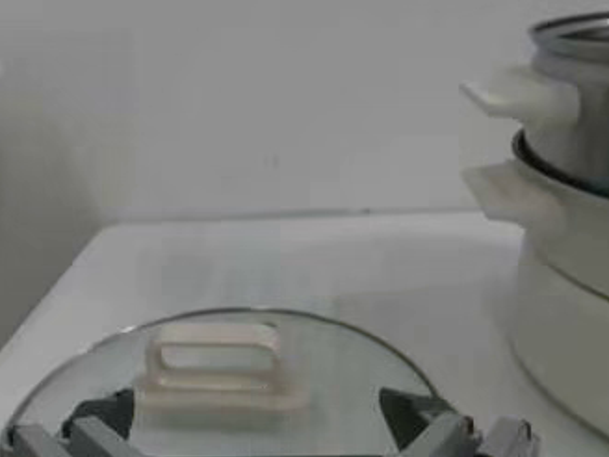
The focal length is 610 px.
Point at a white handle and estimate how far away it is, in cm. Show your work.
Location: (520, 95)
Edges: (481, 82), (578, 115)
Size in pixels = sqrt((578 - 481)**2 + (115 - 82)**2) = 102 px
Physical size ~ 5.8 cm
Depth = focal length * physical size / size in pixels = 610 * 5.8 / 102 = 34.7 cm
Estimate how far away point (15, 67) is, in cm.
68.9
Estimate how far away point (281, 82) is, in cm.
66.2
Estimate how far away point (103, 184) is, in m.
0.73
